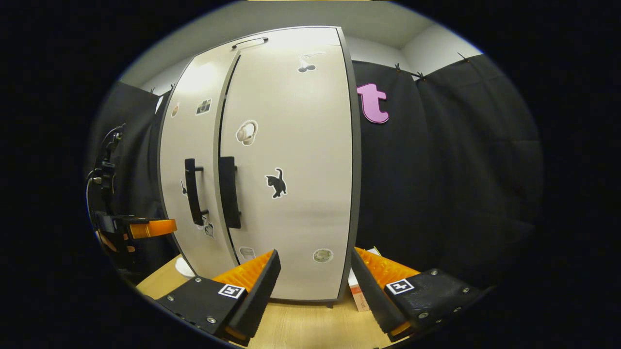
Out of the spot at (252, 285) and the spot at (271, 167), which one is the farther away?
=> the spot at (271, 167)
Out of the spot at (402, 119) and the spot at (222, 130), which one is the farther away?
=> the spot at (402, 119)
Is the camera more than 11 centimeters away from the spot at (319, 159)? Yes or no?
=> yes
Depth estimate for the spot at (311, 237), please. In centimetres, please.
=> 29.1 centimeters
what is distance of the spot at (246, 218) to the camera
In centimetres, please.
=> 28.0 centimeters
